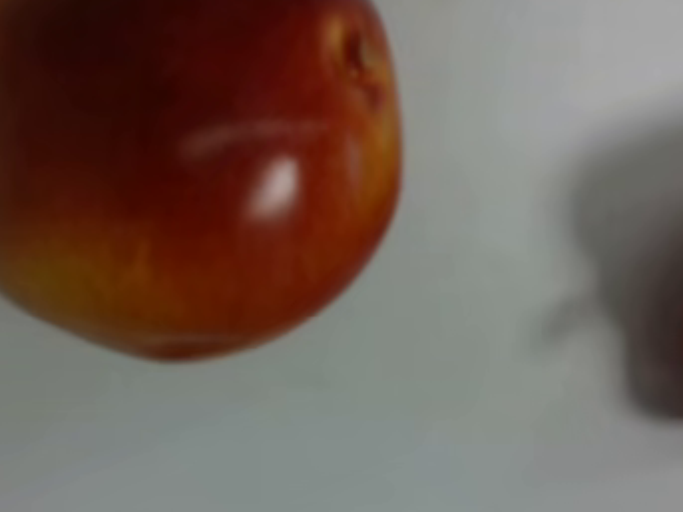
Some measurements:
I'm trying to tell which is farther from the camera, the point at (604,240) or the point at (180,134). Tell me briefly.
The point at (604,240), by depth.
Taking depth into account, what's the distance between the point at (381,136) and the point at (329,90)? Tell me briefly.
About 1.0 cm apart.
The point at (226,36) is how far from the camera? Tell me briefly.
About 15.8 cm from the camera.
